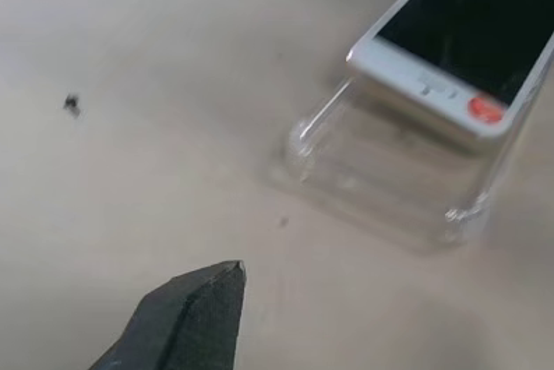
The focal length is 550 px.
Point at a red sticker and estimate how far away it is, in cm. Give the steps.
Position in the image: (487, 111)
Edge pixels: (469, 102), (502, 118)
Size in pixels = √((502 - 469)² + (118 - 102)²) = 37 px
Actual size ≈ 1.1 cm
Distance = focal length × actual size / size in pixels = 550 × 1.1 / 37 = 16.4 cm
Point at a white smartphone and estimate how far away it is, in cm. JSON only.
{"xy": [459, 73], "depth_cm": 18.1}
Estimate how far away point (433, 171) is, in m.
0.17
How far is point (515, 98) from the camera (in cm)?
17.8
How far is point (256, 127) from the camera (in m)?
0.17
